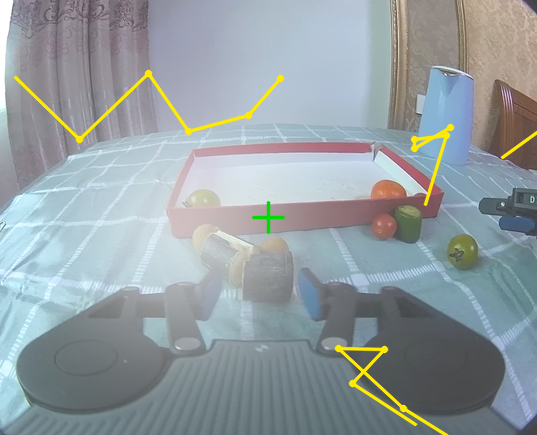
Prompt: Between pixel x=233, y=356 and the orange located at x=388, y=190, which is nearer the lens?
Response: pixel x=233, y=356

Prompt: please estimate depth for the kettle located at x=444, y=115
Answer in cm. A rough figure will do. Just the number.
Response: 43

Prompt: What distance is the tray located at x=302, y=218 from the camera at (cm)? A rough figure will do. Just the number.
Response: 23

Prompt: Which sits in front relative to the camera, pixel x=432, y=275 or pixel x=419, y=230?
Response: pixel x=432, y=275

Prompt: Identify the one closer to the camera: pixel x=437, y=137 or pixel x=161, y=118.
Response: pixel x=437, y=137

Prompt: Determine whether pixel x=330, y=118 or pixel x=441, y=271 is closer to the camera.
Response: pixel x=441, y=271

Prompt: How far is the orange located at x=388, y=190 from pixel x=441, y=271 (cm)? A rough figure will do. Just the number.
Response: 11

